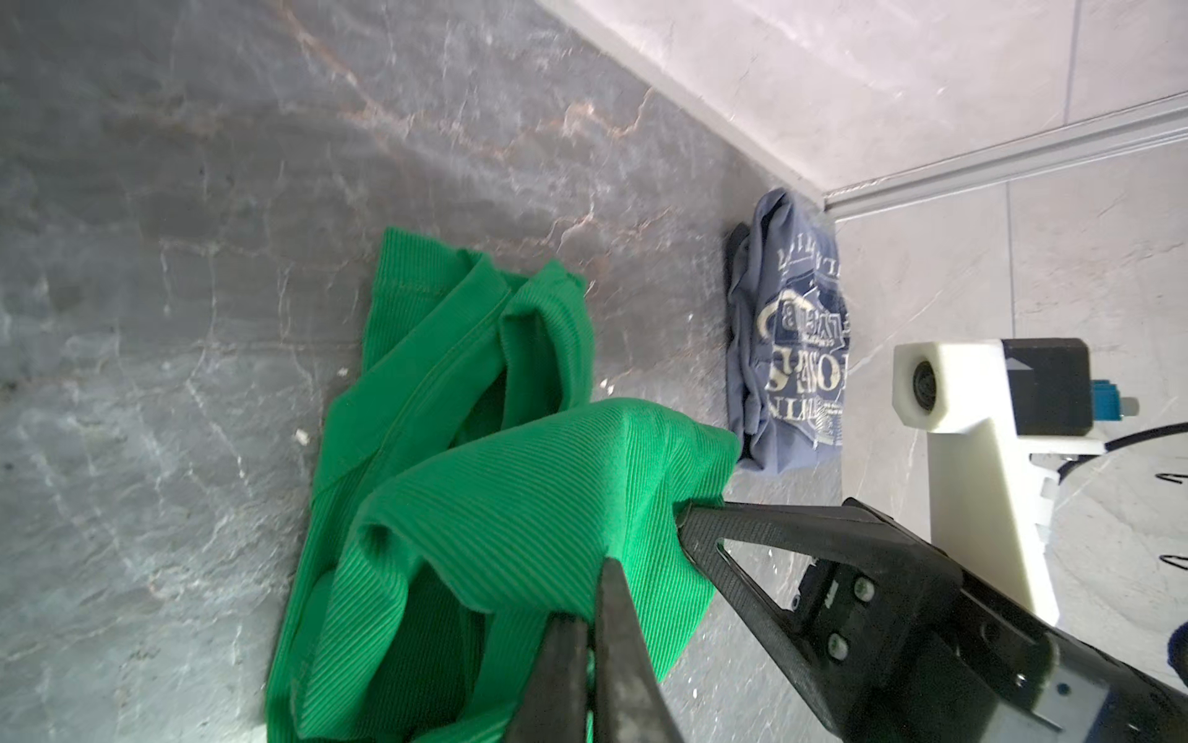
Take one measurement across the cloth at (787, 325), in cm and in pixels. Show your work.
Actual size ≈ 22.7 cm
Edge pixels: (786, 469), (789, 194)
Apparent size = √((789 - 786)² + (469 - 194)²) = 275 px
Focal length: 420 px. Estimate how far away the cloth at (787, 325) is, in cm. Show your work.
Depth = focal length · actual size / apparent size = 420 · 22.7 / 275 = 34.7 cm
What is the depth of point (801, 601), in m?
0.158
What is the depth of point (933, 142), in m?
0.478
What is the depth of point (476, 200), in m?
0.216
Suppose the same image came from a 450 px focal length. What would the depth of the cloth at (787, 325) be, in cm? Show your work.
Depth = focal length · actual size / apparent size = 450 · 22.7 / 275 = 37.1 cm
